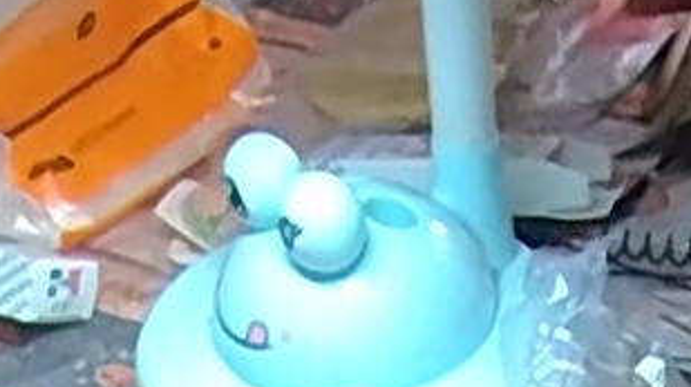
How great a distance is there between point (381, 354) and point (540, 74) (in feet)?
0.79

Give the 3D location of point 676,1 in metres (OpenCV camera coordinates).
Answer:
(0.169, -0.098, 0.739)

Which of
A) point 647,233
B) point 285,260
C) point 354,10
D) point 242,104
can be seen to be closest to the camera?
point 285,260

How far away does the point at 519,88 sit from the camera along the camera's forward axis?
2.104 feet

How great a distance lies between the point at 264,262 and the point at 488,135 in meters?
0.09

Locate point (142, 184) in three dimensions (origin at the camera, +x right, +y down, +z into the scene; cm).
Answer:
(-9.0, -0.4, 63.8)

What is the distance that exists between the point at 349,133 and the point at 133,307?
0.13 metres

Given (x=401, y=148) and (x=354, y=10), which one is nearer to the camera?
(x=401, y=148)

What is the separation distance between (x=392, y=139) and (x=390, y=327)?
0.16m

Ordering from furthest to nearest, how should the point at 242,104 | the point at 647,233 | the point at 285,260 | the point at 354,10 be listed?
the point at 354,10 > the point at 242,104 > the point at 647,233 > the point at 285,260

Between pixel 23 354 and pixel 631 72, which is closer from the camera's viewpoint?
pixel 23 354

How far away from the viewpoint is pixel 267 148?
468mm

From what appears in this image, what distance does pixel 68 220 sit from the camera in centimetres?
59.9

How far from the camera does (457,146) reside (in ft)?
1.61

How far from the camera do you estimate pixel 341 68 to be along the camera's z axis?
0.68 m

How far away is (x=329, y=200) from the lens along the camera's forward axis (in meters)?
0.44

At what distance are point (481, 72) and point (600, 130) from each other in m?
0.20

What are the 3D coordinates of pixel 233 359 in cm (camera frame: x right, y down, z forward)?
(-3.7, 5.4, 47.1)

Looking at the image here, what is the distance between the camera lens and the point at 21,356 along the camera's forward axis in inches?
21.44

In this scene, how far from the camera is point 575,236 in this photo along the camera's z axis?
0.55 metres

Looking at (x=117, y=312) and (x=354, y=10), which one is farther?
(x=354, y=10)

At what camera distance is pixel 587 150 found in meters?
0.59
